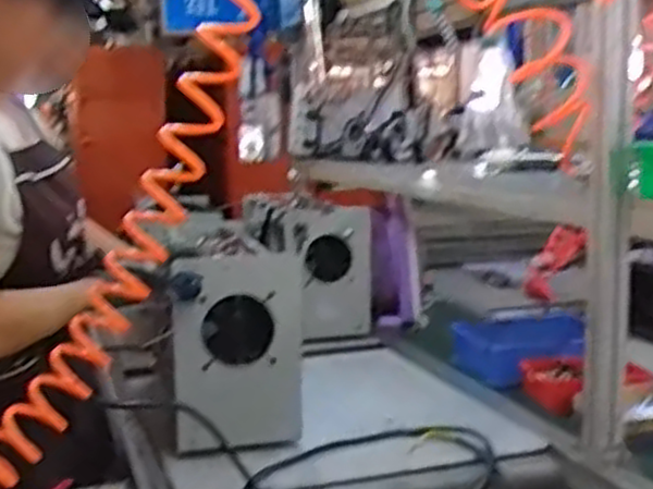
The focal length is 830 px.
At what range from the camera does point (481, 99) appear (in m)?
2.223

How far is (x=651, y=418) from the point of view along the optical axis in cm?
137.9

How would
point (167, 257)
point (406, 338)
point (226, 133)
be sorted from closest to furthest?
point (167, 257)
point (406, 338)
point (226, 133)

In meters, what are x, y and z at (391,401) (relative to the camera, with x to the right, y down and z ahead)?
(0.119, 0.291, 1.560)

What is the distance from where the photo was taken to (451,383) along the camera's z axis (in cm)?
164.0

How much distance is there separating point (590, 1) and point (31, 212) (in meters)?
0.835

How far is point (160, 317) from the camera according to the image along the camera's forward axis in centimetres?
162.0

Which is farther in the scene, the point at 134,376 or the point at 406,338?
the point at 406,338

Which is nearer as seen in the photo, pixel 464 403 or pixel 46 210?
pixel 46 210

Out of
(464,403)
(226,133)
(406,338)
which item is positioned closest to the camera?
(464,403)

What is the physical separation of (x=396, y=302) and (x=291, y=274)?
36.67 inches

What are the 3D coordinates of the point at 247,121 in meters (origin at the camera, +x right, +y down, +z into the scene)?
(-0.233, -0.362, 2.427)

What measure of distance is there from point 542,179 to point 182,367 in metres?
0.854

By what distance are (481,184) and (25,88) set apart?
910 mm

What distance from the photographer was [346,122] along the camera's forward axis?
2571 mm

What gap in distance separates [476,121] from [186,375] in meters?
1.282

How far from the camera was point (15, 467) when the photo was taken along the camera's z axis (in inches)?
36.23

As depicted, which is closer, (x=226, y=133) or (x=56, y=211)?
(x=56, y=211)

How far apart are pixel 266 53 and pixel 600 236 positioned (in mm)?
1532

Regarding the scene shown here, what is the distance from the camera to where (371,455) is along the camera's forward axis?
4.221ft

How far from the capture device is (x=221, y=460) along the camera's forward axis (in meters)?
1.287

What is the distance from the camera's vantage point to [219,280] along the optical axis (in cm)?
124.0

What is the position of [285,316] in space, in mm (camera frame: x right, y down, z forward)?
(-65, 113, 1298)
